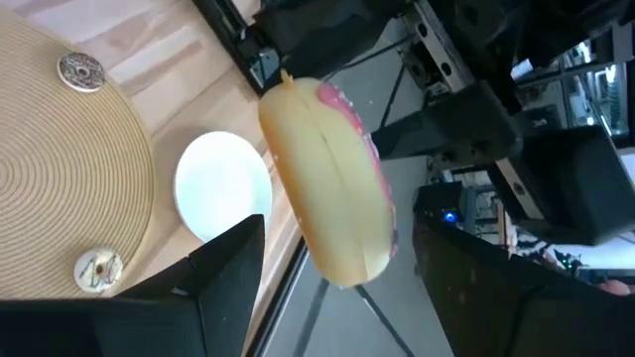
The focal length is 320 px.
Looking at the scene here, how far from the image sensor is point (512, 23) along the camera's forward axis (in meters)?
0.119

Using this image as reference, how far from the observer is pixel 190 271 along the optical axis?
0.067 meters

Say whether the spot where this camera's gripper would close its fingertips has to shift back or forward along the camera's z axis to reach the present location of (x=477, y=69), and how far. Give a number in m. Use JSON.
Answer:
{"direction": "forward", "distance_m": 0.029}

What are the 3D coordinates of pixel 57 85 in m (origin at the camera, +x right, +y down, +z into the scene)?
(-0.307, -0.108, 0.379)

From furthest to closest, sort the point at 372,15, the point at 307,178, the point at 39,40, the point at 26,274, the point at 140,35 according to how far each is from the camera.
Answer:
the point at 140,35
the point at 39,40
the point at 26,274
the point at 372,15
the point at 307,178

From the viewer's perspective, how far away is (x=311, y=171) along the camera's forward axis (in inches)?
3.82

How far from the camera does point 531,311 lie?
58mm

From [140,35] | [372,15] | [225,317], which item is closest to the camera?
[225,317]

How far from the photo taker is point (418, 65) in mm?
163

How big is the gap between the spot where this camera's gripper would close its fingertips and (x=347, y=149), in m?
0.030

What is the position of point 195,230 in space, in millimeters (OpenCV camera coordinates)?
(-180, 80, 484)

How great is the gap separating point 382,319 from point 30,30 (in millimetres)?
2864

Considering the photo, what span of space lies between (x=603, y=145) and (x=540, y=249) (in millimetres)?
4177

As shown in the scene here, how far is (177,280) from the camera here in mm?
63

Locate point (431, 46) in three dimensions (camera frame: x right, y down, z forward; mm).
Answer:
(52, -59, 144)

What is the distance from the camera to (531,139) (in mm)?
135

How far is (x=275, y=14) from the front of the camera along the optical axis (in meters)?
0.499

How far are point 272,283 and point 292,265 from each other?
0.188 ft

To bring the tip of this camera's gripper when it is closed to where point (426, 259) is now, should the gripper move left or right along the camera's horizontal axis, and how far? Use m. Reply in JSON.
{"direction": "right", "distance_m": 0.023}

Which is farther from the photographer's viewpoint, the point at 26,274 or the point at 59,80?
the point at 59,80

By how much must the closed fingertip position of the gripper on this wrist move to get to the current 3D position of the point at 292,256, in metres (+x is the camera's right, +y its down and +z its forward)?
(-0.060, 0.144, 0.557)

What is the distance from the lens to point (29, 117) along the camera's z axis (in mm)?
354

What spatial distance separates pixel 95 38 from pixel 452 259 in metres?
0.515

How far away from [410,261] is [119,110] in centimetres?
334.6

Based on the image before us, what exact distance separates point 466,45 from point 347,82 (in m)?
2.917

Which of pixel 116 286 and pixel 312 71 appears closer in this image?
pixel 312 71

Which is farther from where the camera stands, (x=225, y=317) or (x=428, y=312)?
(x=428, y=312)
